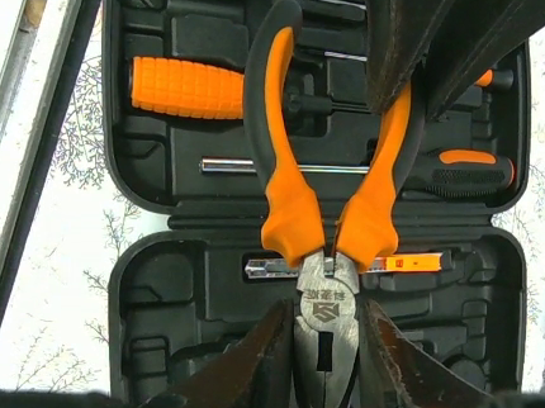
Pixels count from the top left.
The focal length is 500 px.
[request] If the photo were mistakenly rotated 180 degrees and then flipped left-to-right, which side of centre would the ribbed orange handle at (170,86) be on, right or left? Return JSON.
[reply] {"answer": "left"}
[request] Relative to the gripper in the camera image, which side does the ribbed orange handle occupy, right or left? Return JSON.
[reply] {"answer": "left"}
